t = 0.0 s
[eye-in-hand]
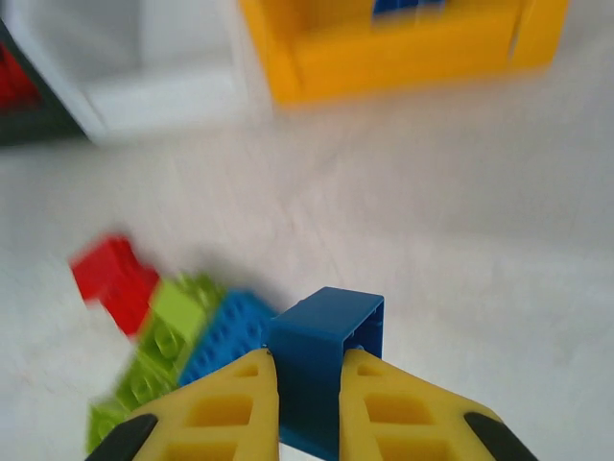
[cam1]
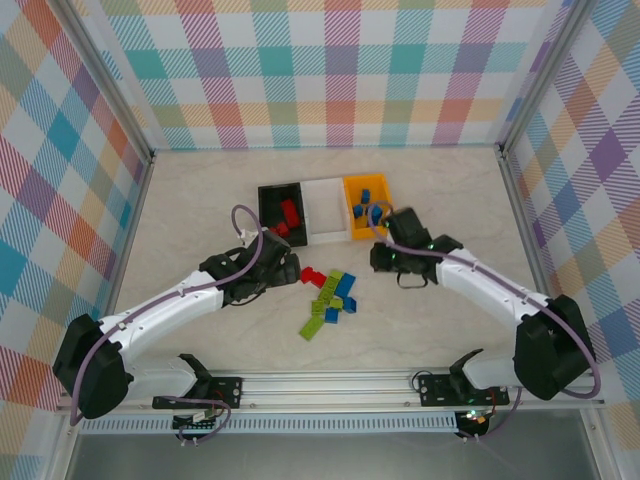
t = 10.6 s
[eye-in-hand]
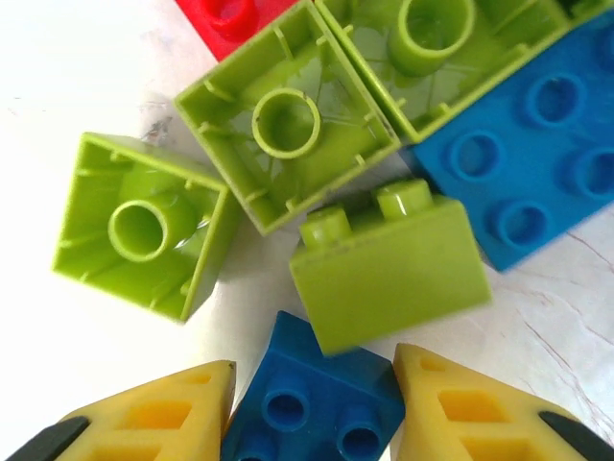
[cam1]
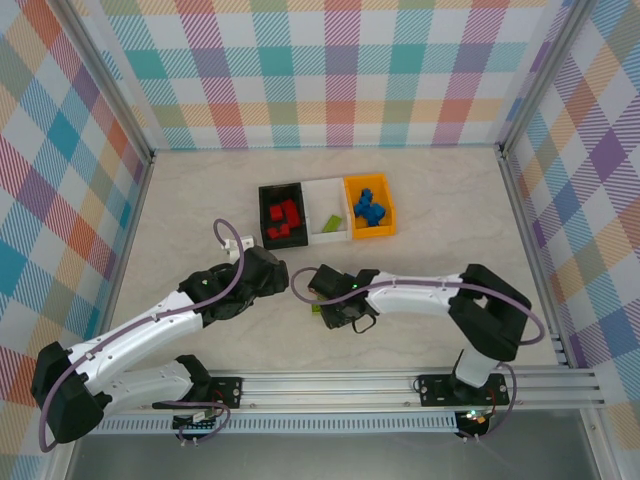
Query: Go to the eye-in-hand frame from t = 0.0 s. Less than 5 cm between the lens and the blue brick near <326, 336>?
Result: No
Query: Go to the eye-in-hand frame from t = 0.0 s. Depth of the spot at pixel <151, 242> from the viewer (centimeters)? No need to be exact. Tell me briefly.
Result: Approximately 25 cm.
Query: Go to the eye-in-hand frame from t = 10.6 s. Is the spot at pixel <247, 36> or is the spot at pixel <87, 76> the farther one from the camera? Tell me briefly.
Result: The spot at pixel <87, 76> lies farther out.
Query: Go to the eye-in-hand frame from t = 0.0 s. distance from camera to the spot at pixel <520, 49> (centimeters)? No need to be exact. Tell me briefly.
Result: I'd estimate 15 cm.
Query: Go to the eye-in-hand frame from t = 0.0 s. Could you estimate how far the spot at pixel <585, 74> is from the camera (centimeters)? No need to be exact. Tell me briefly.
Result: Around 17 cm.
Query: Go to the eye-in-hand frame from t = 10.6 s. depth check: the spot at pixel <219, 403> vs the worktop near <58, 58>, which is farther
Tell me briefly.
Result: The worktop near <58, 58> is farther.
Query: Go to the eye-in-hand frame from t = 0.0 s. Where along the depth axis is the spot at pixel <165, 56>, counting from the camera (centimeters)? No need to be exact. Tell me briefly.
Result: Roughly 24 cm.
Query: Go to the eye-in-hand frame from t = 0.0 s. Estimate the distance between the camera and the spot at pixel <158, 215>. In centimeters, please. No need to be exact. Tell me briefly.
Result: Around 24 cm.
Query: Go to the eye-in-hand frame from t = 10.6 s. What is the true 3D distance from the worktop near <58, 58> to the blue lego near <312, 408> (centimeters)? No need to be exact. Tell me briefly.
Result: They're about 10 cm apart.
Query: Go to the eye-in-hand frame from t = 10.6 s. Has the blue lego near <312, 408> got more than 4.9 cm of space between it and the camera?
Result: Yes
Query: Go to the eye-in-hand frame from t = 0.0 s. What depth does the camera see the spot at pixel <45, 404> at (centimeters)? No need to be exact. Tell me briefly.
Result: Somewhere near 27 cm.
